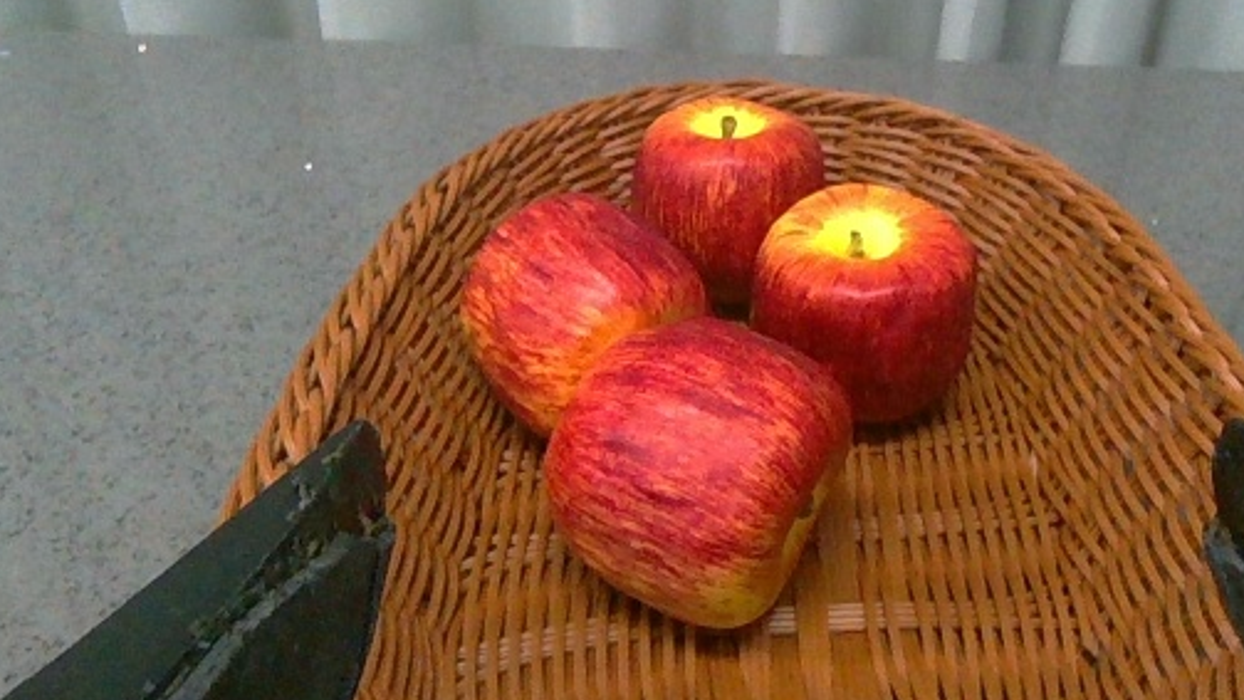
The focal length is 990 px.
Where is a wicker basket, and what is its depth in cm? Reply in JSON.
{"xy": [1000, 627], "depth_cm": 24.6}
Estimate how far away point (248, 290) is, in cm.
38.7
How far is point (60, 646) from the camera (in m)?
0.249
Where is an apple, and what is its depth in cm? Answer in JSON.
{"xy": [698, 448], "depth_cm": 21.7}
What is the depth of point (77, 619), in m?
0.256
